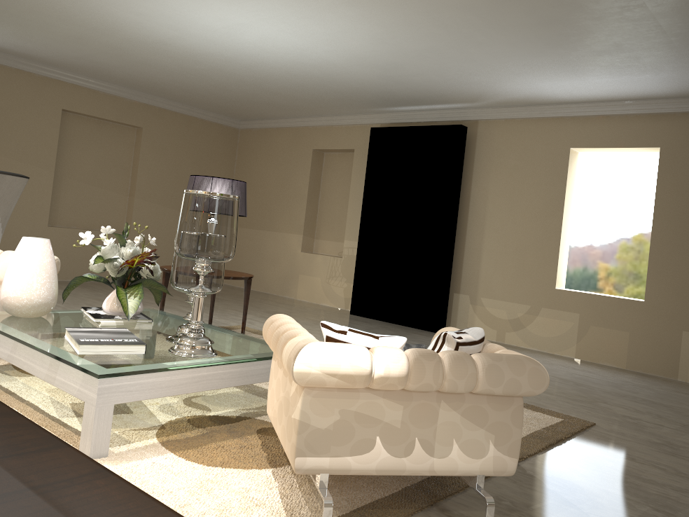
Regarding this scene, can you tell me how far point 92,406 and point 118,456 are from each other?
8.4 inches

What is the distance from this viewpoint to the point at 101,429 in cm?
218

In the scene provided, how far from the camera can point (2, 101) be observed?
6.42m

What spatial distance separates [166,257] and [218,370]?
5.95 meters

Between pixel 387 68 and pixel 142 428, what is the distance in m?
3.80

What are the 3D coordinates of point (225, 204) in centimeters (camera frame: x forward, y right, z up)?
(255, -49, 22)

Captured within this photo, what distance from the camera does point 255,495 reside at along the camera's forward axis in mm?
2037

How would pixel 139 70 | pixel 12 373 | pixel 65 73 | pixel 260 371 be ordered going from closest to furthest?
pixel 260 371, pixel 12 373, pixel 139 70, pixel 65 73

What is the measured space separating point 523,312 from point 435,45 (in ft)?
9.17

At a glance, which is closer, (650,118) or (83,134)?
(650,118)

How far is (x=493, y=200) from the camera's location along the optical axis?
630cm

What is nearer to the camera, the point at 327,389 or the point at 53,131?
the point at 327,389

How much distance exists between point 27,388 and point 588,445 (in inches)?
105

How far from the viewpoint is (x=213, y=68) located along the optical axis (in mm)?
5985

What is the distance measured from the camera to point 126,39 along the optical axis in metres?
5.32

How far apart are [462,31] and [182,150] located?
4.98 metres

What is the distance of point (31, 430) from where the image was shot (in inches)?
7.3

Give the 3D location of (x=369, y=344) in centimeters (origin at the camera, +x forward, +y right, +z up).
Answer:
(199, 8, -27)

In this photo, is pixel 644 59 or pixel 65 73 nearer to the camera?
pixel 644 59

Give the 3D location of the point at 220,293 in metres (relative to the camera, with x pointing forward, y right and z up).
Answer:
(7.65, -1.53, -0.43)

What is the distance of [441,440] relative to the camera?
78.0 inches

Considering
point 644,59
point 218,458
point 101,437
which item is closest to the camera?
point 101,437

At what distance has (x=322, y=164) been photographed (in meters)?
8.11
